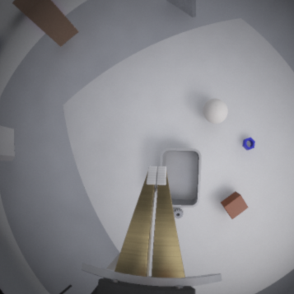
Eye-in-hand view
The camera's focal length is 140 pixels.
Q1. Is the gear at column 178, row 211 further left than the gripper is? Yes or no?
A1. No

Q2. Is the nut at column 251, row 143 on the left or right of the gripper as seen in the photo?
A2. Right

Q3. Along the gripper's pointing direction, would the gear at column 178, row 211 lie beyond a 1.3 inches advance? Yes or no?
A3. Yes

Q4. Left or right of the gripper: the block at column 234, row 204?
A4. Right

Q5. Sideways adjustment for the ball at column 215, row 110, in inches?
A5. Right by 5 inches

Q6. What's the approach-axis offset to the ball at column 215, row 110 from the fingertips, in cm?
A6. Around 21 centimetres

